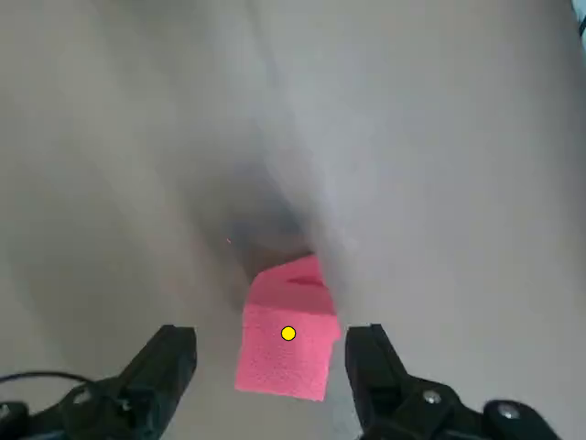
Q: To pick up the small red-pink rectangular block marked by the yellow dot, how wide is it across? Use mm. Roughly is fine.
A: 63
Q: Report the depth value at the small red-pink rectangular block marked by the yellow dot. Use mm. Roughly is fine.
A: 229
